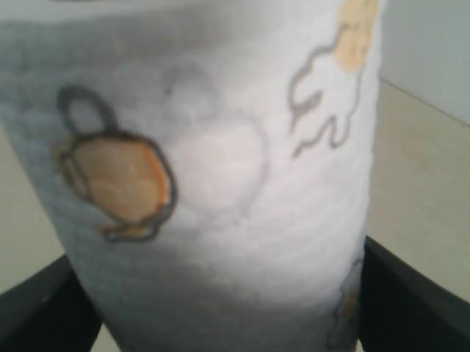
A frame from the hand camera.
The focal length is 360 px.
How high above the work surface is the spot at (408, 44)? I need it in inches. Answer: 2.7 inches
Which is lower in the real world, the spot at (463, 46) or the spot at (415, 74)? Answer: the spot at (415, 74)
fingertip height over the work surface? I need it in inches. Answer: 7.7 inches
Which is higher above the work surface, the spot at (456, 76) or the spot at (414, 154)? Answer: the spot at (456, 76)
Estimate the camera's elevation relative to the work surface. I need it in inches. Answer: 11.8 inches
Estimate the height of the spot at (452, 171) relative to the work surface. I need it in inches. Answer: 0.0 inches
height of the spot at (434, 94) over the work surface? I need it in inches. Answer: 0.7 inches
